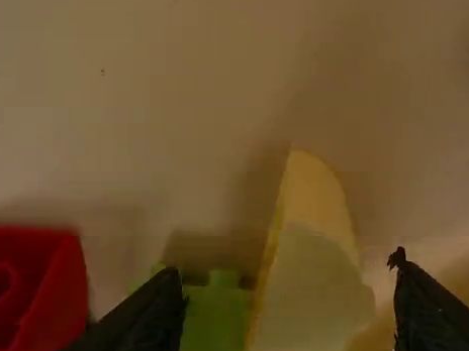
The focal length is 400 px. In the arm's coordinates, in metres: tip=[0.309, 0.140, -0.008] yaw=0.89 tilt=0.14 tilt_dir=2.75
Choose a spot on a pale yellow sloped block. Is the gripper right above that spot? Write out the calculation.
Pale yellow sloped block: pixel (309, 301)
Going straight down, the gripper lands at: (289, 285)
Offset right in the image ≈ 0.004 m
Offset up in the image ≈ 0.009 m (as if seen from straight overhead; perspective puts the point's pixel below the landing spot)
Image right, in the arm's axes = (cos(yaw), sin(yaw)) = (cos(0.89), sin(0.89)) = (0.629, 0.777)
Image up, in the arm's axes = (-sin(yaw), cos(yaw)) = (-0.777, 0.629)
Move = offset right * image right + offset up * image up = 0.004 * (0.629, 0.777) + 0.009 * (-0.777, 0.629) = (-0.004, 0.009) m
Target = tip + move = (0.309, 0.140) + (-0.004, 0.009) = (0.305, 0.149) m
Distance to move = sqrt((-0.004)^2 + 0.009^2) = 0.010 m
Lined up (within 0.02 m)? 0.010 < 0.02, so yes
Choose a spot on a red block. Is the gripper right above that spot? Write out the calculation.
Red block: pixel (21, 296)
Going straight down, the gripper lands at: (289, 285)
Offset right in the image ≈ -0.068 m
Offset up in the image ≈ -0.005 m
Image right, in the arm's axes = (cos(yaw), sin(yaw)) = (cos(0.89), sin(0.89)) = (0.629, 0.777)
Image up, in the arm's axes = (-sin(yaw), cos(yaw)) = (-0.777, 0.629)
Move = offset right * image right + offset up * image up = -0.068 * (0.629, 0.777) + (-0.005) * (-0.777, 0.629) = (-0.039, -0.056) m
Target = tip + move = (0.309, 0.140) + (-0.039, -0.056) = (0.270, 0.084) m
Distance to move = sqrt((-0.039)^2 + (-0.056)^2) = 0.068 m
Lined up (within 0.02 m)? 0.068 >= 0.02, so no
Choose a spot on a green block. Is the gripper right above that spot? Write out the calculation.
Green block: pixel (208, 331)
Going straight down, the gripper lands at: (289, 285)
Offset right in the image ≈ -0.020 m
Offset up in the image ≈ -0.015 m
Image right, in the arm's axes = (cos(yaw), sin(yaw)) = (cos(0.89), sin(0.89)) = (0.629, 0.777)
Image up, in the arm's axes = (-sin(yaw), cos(yaw)) = (-0.777, 0.629)
Move = offset right * image right + offset up * image up = -0.020 * (0.629, 0.777) + (-0.015) * (-0.777, 0.629) = (-0.001, -0.025) m
Target = tip + move = (0.309, 0.140) + (-0.001, -0.025) = (0.308, 0.115) m
Distance to move = sqrt((-0.001)^2 + (-0.025)^2) = 0.025 m
Lined up (within 0.02 m)? 0.025 >= 0.02, so no
